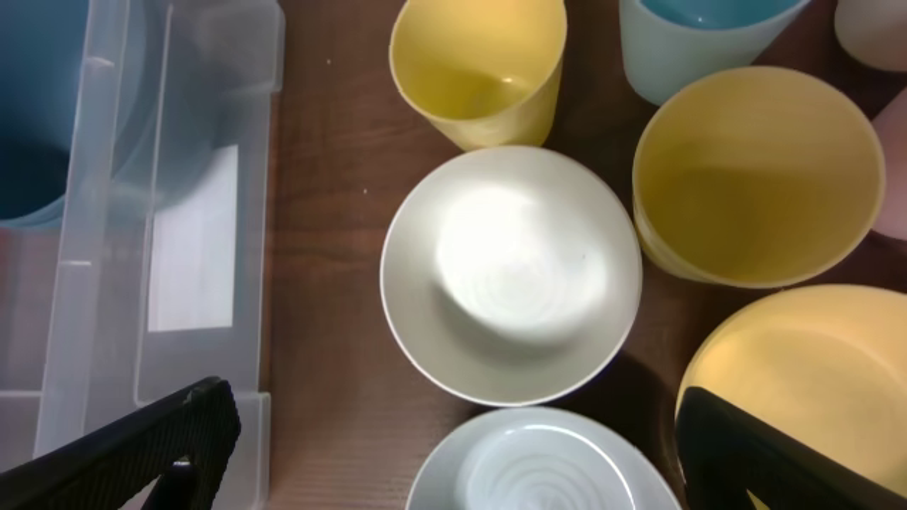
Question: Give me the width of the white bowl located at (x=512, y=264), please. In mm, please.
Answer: 118

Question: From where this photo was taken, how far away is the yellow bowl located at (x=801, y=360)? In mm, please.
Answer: 208

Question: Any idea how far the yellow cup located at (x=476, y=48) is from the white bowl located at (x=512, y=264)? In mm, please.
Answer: 116

